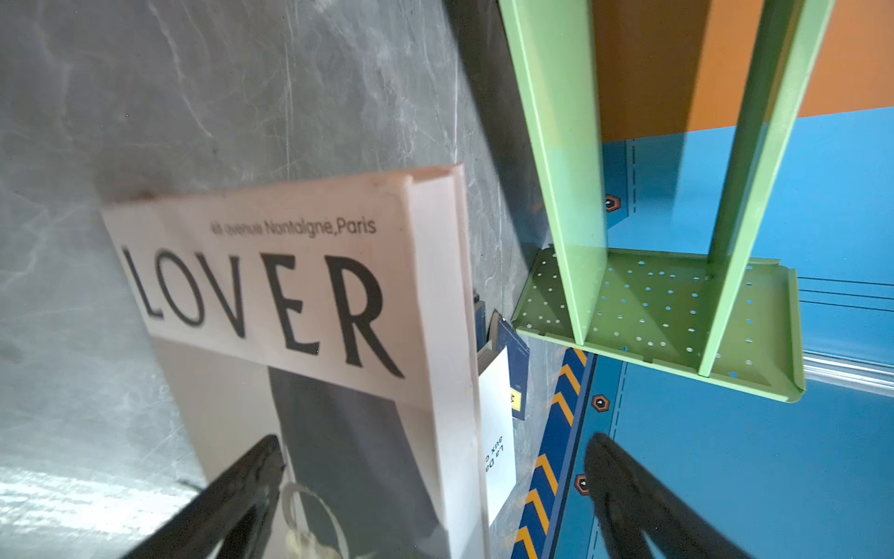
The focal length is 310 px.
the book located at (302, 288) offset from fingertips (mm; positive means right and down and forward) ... [-39, -42, 22]
